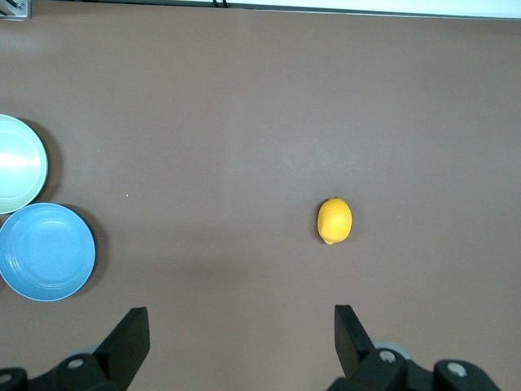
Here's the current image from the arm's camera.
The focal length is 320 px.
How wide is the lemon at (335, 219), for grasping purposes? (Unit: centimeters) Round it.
6

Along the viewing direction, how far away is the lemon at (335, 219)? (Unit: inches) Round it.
23

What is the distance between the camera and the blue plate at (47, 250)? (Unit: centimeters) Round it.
64

